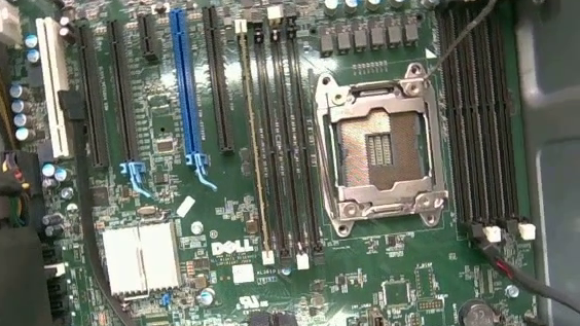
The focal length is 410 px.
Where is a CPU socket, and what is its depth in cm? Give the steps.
Position in the image: (379, 157)
Edges: (372, 83), (387, 216)
Span in pixels = √((387 - 372)² + (216 - 83)²) = 134 px
Real span ≈ 8.3 cm
Distance from the camera = focal length · real span / span in pixels = 410 · 8.3 / 134 = 25.4 cm
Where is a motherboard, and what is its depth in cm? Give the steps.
Position in the image: (282, 166)
Edges: (44, 176), (522, 151)
Span in pixels = √((522 - 44)² + (176 - 151)²) = 479 px
Real span ≈ 30.7 cm
Distance from the camera = focal length · real span / span in pixels = 410 · 30.7 / 479 = 26.3 cm
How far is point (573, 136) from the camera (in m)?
0.218
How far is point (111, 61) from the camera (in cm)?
25.8
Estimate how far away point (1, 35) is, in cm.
24.6
